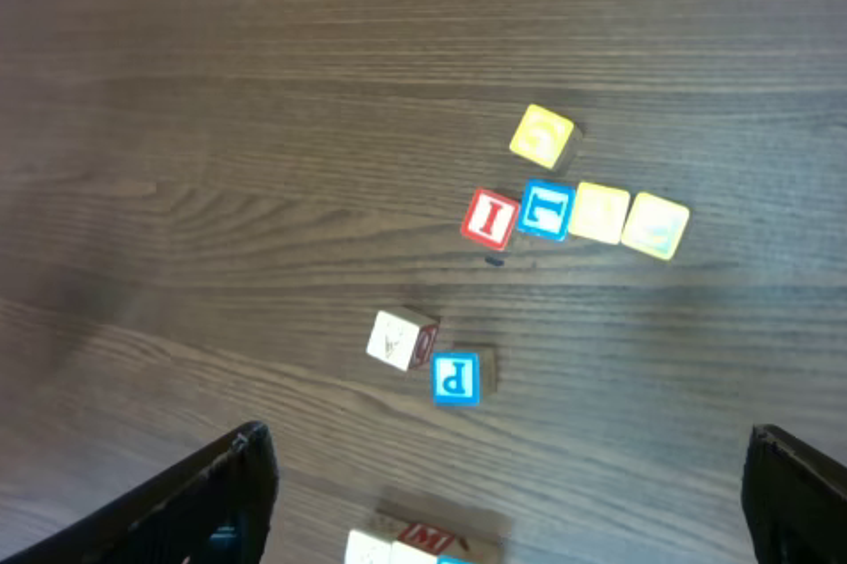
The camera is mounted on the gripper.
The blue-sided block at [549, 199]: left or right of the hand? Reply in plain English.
To bring the tool in line with the blue-sided block at [549, 199], nudge it right.
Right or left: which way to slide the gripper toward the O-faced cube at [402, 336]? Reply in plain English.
Relative to the gripper, the O-faced cube at [402, 336] is on the left.
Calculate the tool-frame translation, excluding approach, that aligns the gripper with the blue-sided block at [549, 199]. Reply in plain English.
In gripper coordinates, pointing the fingers straight at the blue-sided block at [549, 199] calls for a shift of 2.3 centimetres right and 4.3 centimetres down.
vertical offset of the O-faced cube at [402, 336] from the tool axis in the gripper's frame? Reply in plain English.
The gripper's vertical error to the O-faced cube at [402, 336], expressed in its own frame, is 12.8 centimetres down.
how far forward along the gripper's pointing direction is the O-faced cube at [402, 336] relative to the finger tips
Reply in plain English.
The gripper's remaining advance to be level with the O-faced cube at [402, 336] is 22.8 centimetres.
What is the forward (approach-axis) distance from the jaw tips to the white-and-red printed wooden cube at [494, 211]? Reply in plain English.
Looking down the gripper's axis, the fingertips are behind the white-and-red printed wooden cube at [494, 211] by 24.5 centimetres.
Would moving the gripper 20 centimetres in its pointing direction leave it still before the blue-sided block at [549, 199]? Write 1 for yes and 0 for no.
1
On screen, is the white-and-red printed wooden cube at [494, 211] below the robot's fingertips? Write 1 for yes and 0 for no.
0.
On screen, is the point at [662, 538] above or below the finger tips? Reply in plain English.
The point at [662, 538] appears below the finger tips in the image.
